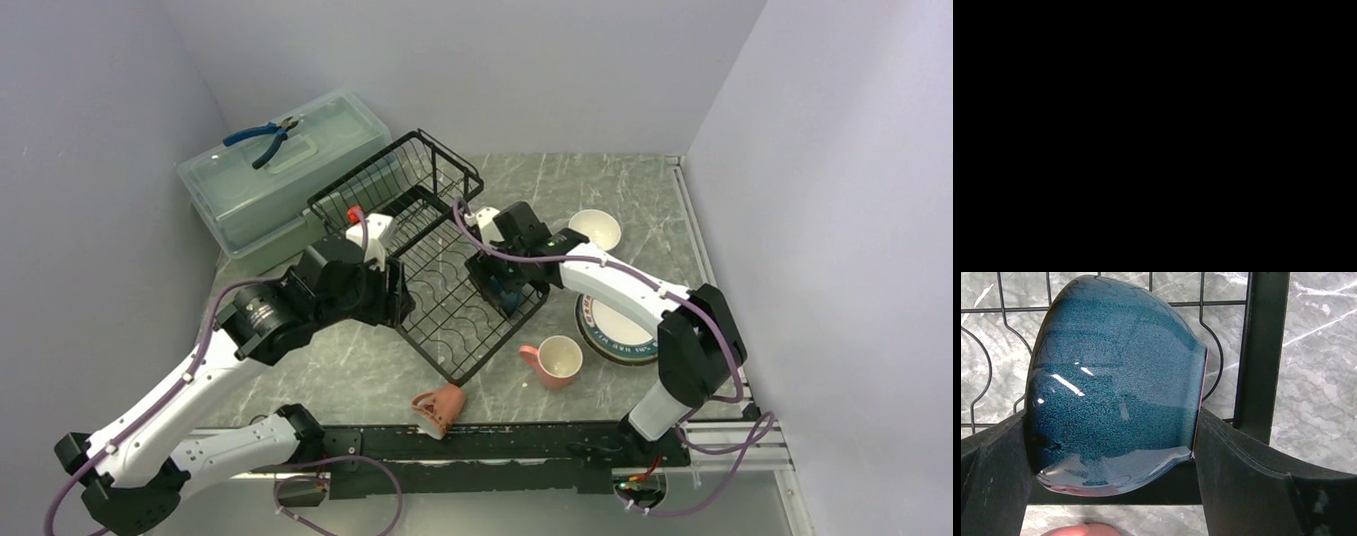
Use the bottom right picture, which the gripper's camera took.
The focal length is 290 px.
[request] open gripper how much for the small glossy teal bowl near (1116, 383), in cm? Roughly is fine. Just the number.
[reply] 7
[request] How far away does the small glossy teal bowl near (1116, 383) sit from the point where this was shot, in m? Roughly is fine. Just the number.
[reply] 0.11
